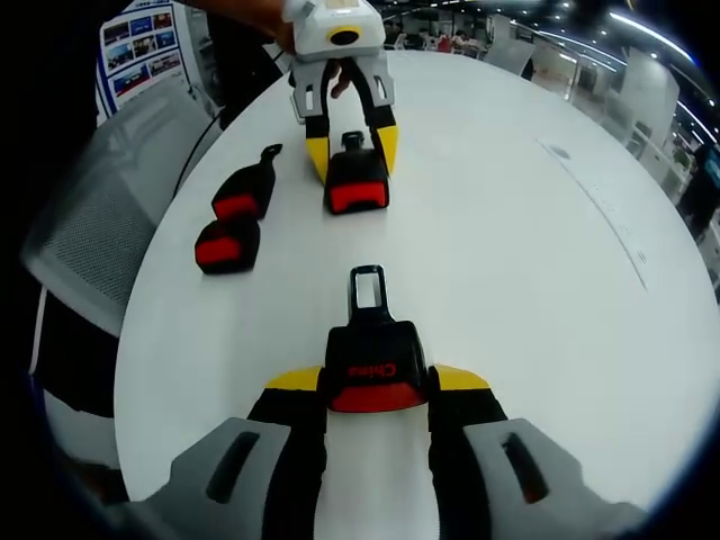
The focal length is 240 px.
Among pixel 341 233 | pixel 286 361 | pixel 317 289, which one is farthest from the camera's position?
pixel 341 233

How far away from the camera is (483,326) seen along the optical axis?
13.3 cm

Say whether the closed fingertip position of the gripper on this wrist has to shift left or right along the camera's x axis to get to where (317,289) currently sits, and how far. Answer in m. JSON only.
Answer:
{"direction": "left", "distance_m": 0.037}

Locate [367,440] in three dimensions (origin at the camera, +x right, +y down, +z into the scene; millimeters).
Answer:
(0, 92, 100)

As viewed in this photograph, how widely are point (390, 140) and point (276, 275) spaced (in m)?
0.16

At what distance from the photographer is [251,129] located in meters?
0.36

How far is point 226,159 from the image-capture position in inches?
11.62

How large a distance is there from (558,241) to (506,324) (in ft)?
0.37

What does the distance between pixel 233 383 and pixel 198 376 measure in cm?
3.2

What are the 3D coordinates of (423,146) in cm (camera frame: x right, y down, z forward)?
(6.8, -14.5, 26.1)

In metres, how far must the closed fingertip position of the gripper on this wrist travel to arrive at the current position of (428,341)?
0.04

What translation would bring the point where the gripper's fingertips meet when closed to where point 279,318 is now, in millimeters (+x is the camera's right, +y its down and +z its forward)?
(-61, -27, 19)

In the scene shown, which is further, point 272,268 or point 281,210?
point 281,210

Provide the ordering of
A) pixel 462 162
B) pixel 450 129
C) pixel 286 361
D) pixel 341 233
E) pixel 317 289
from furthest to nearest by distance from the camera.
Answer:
pixel 450 129
pixel 462 162
pixel 341 233
pixel 317 289
pixel 286 361

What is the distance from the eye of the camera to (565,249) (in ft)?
0.53

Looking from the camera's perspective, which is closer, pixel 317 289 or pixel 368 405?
pixel 368 405

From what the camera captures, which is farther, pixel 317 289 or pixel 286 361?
pixel 317 289

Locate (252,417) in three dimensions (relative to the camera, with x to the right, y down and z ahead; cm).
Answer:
(-4.0, 5.3, 6.2)

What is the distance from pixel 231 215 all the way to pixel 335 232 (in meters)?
0.10

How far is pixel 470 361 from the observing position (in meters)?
0.12

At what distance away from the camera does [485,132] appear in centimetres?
29.7

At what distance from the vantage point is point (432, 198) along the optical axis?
20.2 centimetres

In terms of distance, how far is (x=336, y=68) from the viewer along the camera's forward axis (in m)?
0.18

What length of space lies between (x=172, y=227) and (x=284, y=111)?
1.101 feet

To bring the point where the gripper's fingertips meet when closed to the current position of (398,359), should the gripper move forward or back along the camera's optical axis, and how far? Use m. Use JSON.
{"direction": "back", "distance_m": 0.022}

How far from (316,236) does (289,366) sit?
0.328 feet

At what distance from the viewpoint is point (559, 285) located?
143 millimetres
